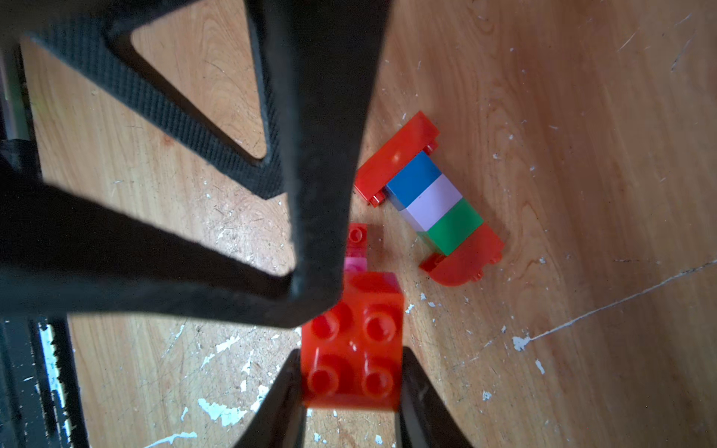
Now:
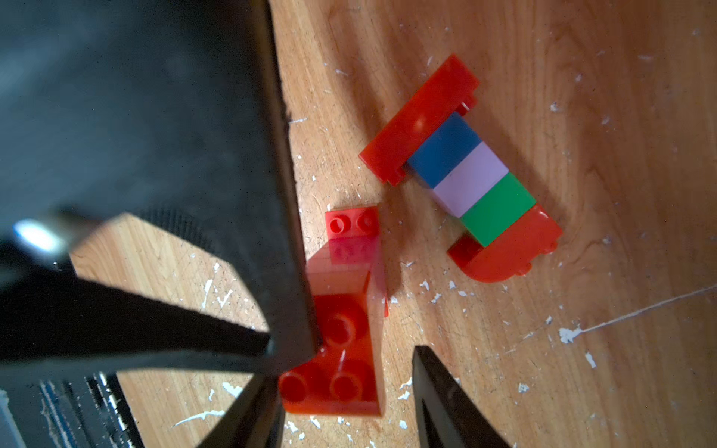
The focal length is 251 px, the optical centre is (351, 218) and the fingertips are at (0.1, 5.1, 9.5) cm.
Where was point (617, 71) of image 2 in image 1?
[536, 134]
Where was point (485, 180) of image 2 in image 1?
[445, 202]
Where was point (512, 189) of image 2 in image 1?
[466, 210]
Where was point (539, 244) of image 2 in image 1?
[488, 254]
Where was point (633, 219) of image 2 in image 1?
[559, 243]
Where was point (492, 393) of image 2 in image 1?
[459, 401]
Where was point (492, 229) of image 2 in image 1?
[452, 240]
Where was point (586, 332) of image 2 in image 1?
[534, 340]
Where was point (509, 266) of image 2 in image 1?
[467, 272]
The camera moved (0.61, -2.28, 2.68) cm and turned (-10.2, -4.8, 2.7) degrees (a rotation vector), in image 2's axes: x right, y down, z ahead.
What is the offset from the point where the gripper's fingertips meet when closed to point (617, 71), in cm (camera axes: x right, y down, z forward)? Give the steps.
Match in image 1: (536, 134)
Lens distortion: small
Without the rotation = (536, 134) rotated by (10.2, 4.8, -2.7) degrees = (583, 61)
Parallax in x = 583 − 617 = -34 px
Pixels from centre = 583 − 351 = 232 px
Depth = (focal length × move right − pixels from centre × move ahead) / parallax = (251 × 0.61 − 232 × 2.68) / (-34) = (153.11 − 621.76) / (-34) = -468.65 / (-34) = 13.8 cm
Right of the camera ≈ 14.7 cm
Down from the camera ≈ -7.5 cm
Offset = (right, down, depth) − fingertips = (14.7, -7.5, 13.8) − (0.1, 5.1, 9.5) = (14.6, -12.6, 4.3) cm
Between the fingers? no
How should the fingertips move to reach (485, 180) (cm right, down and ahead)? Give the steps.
Match in image 1: (445, 202)
Lens distortion: small
Without the rotation = (445, 202) rotated by (10.2, 4.8, -2.7) degrees = (471, 149)
Parallax in y = 149 − 180 = -31 px
Pixels from centre = 149 − 218 = -69 px
Depth = (focal length × move down − pixels from centre × move ahead) / parallax = (251 × (-2.28) − (-69) × 2.68) / (-31) = (-572.28 − (-184.92)) / (-31) = -387.36 / (-31) = 12.5 cm
Right of the camera = (x − centre x) × depth / focal length = (485 − 351) × 12.5 / 251 = 6.7 cm
Down from the camera = (y − centre y) × depth / focal length = (180 − 218) × 12.5 / 251 = -1.9 cm
Offset = (right, down, depth) − fingertips = (6.7, -1.9, 12.5) − (0.1, 5.1, 9.5) = (6.6, -7.0, 3.0) cm
Between the fingers? no
